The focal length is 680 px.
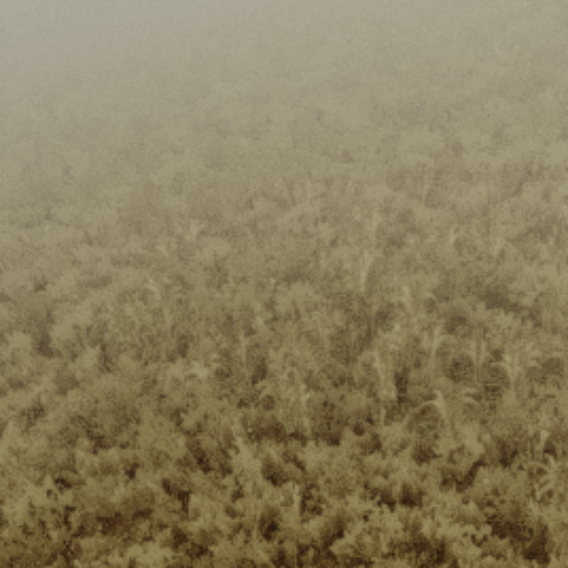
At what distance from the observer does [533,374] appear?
20.8 ft

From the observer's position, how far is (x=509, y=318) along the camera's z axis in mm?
7074

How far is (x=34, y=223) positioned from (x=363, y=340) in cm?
818

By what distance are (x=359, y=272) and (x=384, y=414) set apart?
198 cm

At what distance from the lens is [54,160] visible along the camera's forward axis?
15546mm

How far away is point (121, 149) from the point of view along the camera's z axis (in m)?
14.6

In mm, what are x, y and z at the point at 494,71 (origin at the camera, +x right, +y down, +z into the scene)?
(3687, -3709, 13504)

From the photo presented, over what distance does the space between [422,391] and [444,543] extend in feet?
4.94

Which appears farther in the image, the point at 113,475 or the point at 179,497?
the point at 113,475

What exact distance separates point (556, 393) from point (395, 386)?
53.1 inches

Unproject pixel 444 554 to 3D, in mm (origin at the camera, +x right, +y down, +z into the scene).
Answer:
(1221, 2112, 5209)

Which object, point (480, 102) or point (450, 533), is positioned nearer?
point (450, 533)

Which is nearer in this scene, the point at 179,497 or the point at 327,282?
the point at 179,497

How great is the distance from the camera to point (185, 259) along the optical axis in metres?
9.86

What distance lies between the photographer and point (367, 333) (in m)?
7.64

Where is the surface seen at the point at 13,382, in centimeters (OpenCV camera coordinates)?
(-344, 126, 817)

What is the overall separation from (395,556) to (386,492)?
83 centimetres

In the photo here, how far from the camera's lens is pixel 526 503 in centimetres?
507

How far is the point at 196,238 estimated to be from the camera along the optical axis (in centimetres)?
998

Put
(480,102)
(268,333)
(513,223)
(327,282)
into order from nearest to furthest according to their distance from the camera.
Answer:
1. (268,333)
2. (327,282)
3. (513,223)
4. (480,102)

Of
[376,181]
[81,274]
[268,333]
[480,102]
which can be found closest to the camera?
[268,333]

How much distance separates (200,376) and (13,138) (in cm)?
1279

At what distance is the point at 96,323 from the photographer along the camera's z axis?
28.1 feet
